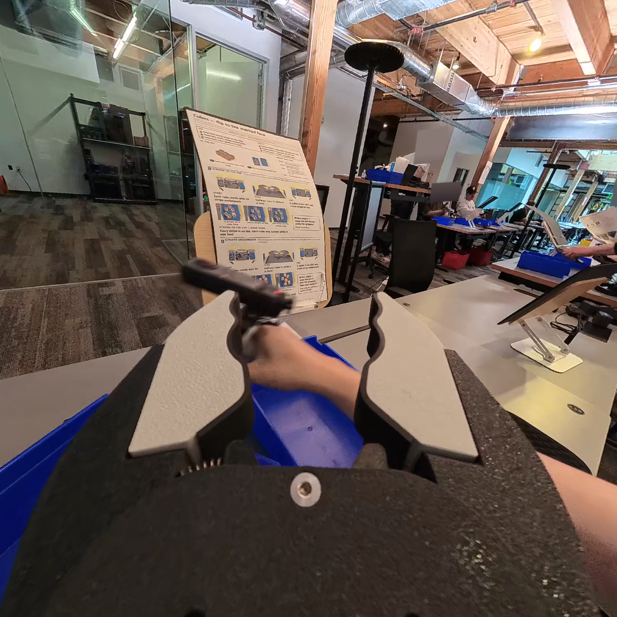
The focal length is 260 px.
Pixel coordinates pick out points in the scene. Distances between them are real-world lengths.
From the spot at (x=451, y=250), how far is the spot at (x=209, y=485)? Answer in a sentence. The 3D distance between the spot at (x=451, y=250) and the spot at (x=209, y=485) comes to 5.58 m.
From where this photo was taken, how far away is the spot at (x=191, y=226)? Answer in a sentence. The photo places the spot at (x=191, y=226) at a depth of 4.27 m.
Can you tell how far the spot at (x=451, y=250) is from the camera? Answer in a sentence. The estimated depth of the spot at (x=451, y=250) from the camera is 4.82 m.
